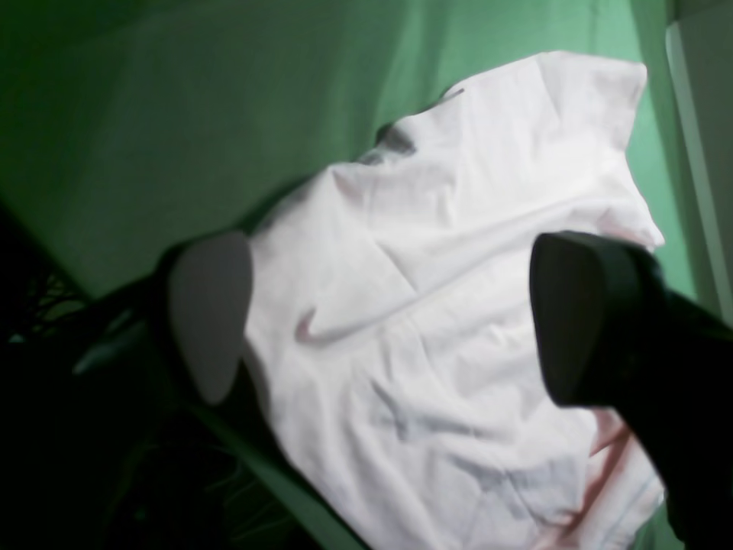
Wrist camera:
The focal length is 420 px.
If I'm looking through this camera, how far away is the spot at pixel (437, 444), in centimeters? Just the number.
31.2
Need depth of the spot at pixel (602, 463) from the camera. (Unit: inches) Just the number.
17.2
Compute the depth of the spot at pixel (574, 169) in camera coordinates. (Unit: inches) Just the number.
16.1
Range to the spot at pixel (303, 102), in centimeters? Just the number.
26.7
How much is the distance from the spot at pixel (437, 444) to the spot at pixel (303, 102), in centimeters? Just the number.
26.1
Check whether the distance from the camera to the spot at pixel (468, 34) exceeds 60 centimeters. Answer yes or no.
no
